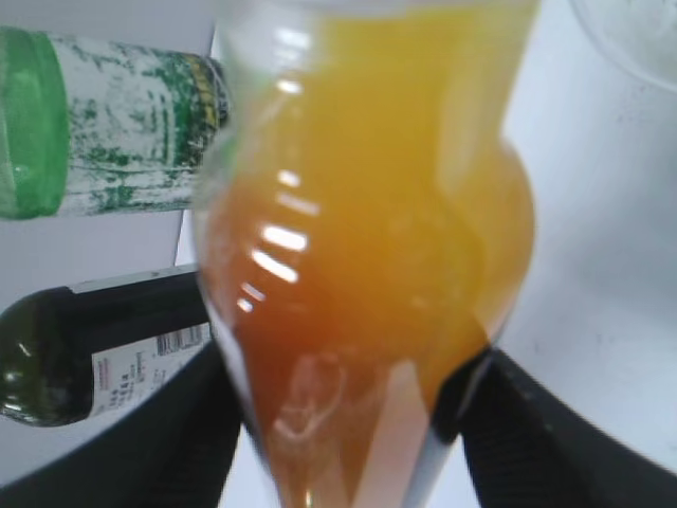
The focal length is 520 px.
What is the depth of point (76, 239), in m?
0.385
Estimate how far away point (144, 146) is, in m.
0.167
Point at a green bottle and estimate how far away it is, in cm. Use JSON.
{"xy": [107, 121], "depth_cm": 15.8}
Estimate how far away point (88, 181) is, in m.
0.161
